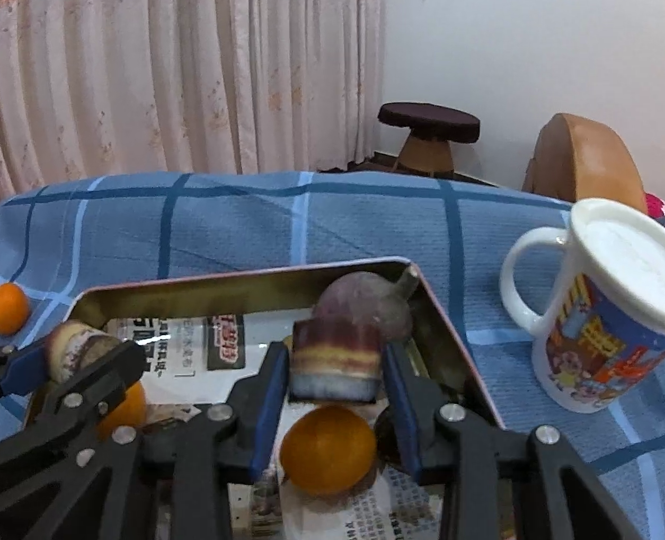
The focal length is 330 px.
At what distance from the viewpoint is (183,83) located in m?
1.032

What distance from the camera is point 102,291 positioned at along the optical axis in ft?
0.502

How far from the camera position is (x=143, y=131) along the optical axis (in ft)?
3.175

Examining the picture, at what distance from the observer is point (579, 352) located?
0.121 m

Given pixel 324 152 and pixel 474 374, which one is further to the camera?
pixel 324 152

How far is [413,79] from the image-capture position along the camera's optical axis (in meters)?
2.029

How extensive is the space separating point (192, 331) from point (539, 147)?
1847 millimetres

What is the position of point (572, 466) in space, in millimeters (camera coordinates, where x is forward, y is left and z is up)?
(50, -57, -47)

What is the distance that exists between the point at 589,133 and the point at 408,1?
1.696 meters

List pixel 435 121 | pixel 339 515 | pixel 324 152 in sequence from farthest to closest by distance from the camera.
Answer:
pixel 324 152, pixel 435 121, pixel 339 515

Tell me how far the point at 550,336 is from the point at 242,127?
1437 millimetres

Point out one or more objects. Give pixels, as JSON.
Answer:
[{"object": "lidded white mug", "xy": [618, 316]}]

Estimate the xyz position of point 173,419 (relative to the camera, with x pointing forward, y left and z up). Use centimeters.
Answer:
(14.1, 8.3, -7.7)

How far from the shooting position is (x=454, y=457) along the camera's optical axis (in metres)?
0.063

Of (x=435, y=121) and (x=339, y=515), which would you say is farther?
(x=435, y=121)

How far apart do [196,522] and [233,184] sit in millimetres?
226

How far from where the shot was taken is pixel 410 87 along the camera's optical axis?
2076 millimetres

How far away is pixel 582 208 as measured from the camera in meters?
0.130
